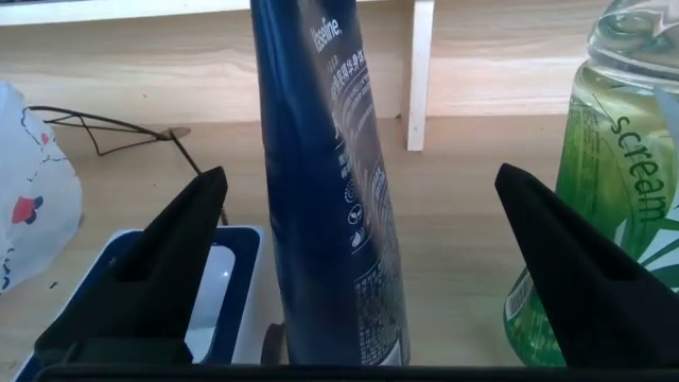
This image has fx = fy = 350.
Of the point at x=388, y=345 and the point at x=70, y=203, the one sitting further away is the point at x=70, y=203.
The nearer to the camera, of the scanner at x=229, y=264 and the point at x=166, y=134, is the scanner at x=229, y=264.
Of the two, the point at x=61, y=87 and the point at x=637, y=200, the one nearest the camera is the point at x=637, y=200.
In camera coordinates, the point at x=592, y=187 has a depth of 4.7 inches.
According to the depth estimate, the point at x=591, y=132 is 4.5 inches from the camera.
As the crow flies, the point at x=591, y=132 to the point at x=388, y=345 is 3.9 inches.
